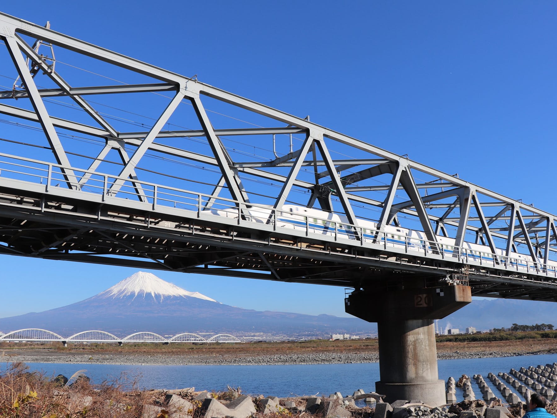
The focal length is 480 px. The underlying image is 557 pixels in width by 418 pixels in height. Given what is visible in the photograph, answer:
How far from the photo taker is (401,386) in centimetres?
2944

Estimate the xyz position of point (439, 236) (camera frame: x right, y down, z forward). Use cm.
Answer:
(1337, 232, 3964)

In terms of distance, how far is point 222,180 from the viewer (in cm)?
2673

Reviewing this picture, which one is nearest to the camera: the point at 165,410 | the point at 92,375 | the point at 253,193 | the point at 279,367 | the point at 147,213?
the point at 165,410

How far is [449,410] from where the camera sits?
71.4ft

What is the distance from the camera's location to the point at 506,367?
2423 inches

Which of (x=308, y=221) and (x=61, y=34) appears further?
(x=308, y=221)

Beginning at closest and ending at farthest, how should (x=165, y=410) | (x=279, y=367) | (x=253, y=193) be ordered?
(x=165, y=410) → (x=253, y=193) → (x=279, y=367)

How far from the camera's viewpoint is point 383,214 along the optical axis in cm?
2668

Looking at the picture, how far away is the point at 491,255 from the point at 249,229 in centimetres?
2125

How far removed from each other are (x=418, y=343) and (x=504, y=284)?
1457 centimetres

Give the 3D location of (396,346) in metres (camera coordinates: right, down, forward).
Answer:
(7.53, 8.72, 30.39)

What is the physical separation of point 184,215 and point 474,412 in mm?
13472

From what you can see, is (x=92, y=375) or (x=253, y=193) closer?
(x=253, y=193)

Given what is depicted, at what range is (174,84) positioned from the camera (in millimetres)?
20434

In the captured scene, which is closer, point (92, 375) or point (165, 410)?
point (165, 410)

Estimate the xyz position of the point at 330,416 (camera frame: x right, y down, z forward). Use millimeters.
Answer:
(2084, 8242, 19022)

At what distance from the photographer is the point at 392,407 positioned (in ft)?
72.6

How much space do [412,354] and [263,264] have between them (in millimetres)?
11290

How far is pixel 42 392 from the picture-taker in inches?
556

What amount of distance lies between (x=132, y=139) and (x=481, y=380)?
1362 inches

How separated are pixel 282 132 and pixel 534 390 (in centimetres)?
2965

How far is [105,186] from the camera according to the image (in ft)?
54.7
